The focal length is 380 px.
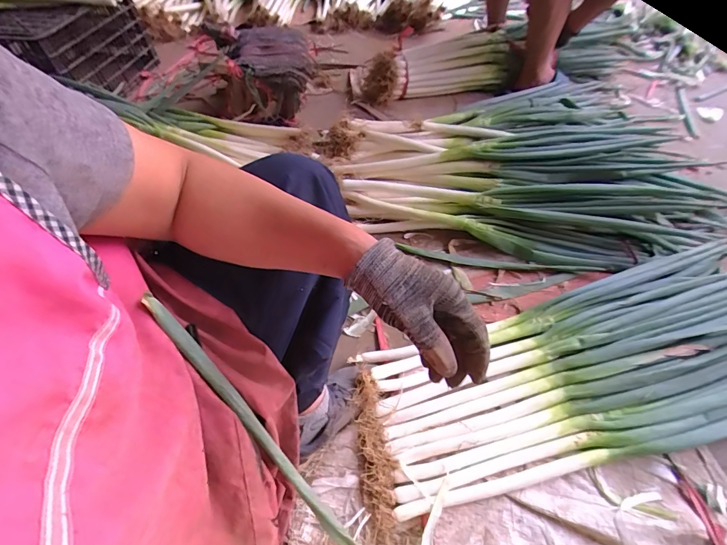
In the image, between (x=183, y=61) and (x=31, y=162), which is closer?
(x=31, y=162)

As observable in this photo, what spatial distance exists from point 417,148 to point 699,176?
78.7 centimetres

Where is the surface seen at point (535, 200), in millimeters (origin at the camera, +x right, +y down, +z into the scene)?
(395, -165, 860)

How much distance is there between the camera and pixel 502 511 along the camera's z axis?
0.577 m

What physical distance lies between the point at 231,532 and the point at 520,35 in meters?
1.511

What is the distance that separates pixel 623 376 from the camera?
644 millimetres

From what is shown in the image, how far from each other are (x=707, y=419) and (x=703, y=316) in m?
0.195

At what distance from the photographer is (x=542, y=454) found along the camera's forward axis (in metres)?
0.612

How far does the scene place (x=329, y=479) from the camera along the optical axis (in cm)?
60.0

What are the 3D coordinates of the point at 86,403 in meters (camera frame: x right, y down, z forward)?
(-0.158, 0.075, 0.221)

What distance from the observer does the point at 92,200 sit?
0.264 metres

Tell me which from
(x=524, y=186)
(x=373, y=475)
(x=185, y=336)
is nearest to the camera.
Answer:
(x=185, y=336)

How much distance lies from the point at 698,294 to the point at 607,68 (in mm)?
930

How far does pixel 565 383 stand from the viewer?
661 millimetres

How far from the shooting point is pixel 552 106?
0.998 m

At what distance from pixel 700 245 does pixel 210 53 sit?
69.27 inches

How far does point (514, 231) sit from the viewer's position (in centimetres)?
86.6

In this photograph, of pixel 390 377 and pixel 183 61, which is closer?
pixel 390 377

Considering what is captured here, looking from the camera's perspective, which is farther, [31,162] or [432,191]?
[432,191]

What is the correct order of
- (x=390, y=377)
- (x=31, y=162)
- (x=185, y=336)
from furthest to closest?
(x=390, y=377)
(x=185, y=336)
(x=31, y=162)

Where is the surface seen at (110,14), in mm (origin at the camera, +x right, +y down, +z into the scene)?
(-863, -883, 1326)

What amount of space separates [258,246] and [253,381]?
0.504 ft

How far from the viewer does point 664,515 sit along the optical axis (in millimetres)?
551
